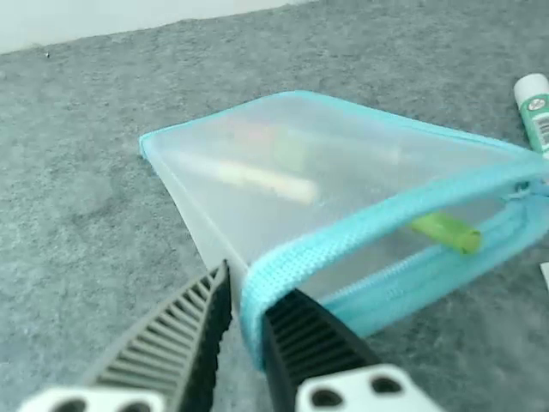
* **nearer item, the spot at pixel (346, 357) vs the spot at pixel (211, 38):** The spot at pixel (346, 357)
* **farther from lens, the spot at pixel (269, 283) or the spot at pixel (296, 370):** The spot at pixel (269, 283)
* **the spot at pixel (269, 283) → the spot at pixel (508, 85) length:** 23.2 cm
